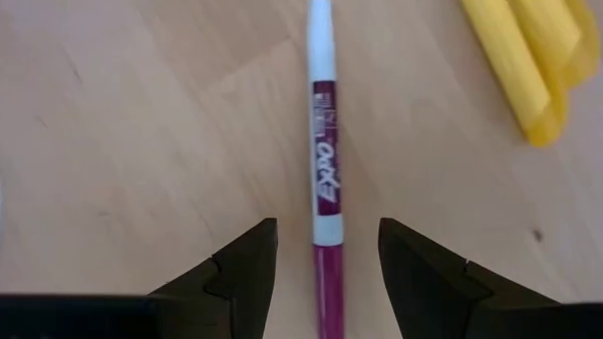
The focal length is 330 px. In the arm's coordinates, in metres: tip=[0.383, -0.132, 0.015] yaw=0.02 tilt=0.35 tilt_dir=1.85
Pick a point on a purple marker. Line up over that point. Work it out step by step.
Purple marker: pixel (324, 175)
Going straight down, the gripper lands at: (329, 229)
Gap right in the image ≈ -0.002 m
Gap up in the image ≈ 0.020 m
Image right, in the arm's axes = (cos(yaw), sin(yaw)) = (cos(0.02), sin(0.02)) = (1.000, 0.020)
Image up, in the arm's axes = (-sin(yaw), cos(yaw)) = (-0.020, 1.000)
Move = gap right × image right + gap up × image up = -0.002 × (1.000, 0.020) + 0.020 × (-0.020, 1.000) = (-0.002, 0.020) m
Goal = tip + move = (0.383, -0.132) + (-0.002, 0.020) = (0.381, -0.112) m
Distance to move = √((-0.002)² + 0.020²) = 0.02010 m
Lined up already (within 0.02 m)? 0.02010 ≥ 0.02, so no
